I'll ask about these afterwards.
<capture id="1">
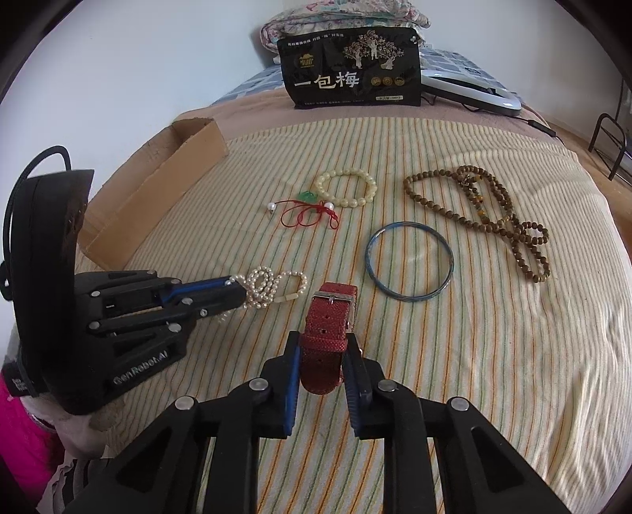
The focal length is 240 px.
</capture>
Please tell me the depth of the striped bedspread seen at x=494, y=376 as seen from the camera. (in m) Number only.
0.118
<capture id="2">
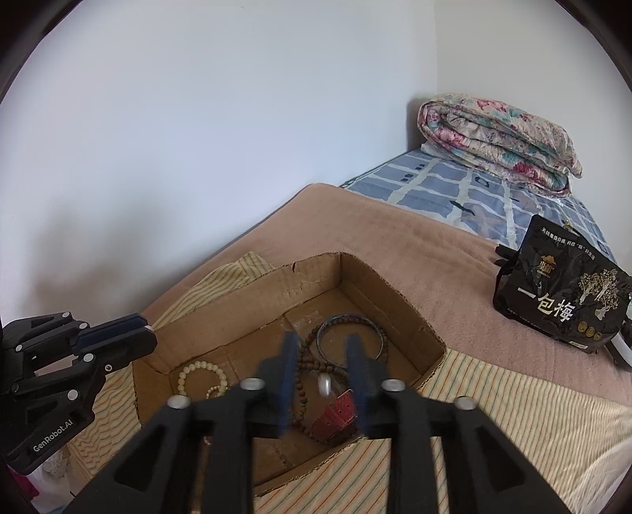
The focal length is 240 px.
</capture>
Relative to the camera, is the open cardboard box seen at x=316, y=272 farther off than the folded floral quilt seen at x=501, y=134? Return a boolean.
False
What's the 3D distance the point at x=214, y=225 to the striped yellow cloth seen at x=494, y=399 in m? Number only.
0.477
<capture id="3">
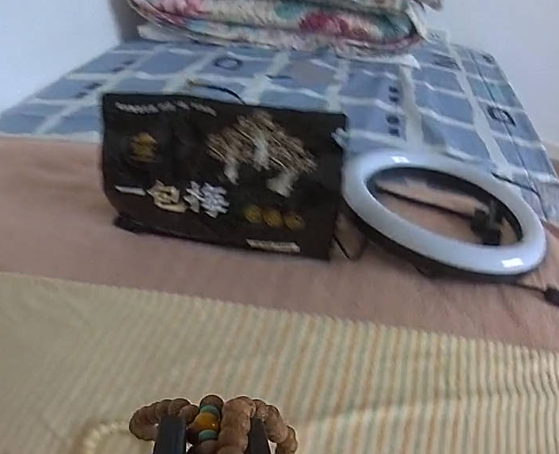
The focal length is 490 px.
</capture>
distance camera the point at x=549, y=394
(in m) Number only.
0.351
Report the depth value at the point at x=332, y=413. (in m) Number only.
0.332
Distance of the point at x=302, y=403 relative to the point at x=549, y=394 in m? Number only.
0.217
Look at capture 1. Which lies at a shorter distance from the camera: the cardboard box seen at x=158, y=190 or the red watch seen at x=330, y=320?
red watch
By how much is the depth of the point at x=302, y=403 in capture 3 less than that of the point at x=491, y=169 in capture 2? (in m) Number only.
0.387
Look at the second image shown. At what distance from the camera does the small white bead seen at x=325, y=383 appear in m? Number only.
0.221
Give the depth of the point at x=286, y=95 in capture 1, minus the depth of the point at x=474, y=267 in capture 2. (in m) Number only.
0.100
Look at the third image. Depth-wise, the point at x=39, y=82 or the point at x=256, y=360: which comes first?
point at x=256, y=360
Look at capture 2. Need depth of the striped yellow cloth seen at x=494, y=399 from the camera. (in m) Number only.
0.185
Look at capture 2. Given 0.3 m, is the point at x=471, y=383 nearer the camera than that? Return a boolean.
True
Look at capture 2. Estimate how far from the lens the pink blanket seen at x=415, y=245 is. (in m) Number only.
0.385
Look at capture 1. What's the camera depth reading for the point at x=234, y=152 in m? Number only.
0.323
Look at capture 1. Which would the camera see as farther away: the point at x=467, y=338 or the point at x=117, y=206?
point at x=117, y=206
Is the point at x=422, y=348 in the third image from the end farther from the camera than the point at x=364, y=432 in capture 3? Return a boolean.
False
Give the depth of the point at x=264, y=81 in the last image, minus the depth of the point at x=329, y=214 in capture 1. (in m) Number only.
0.728
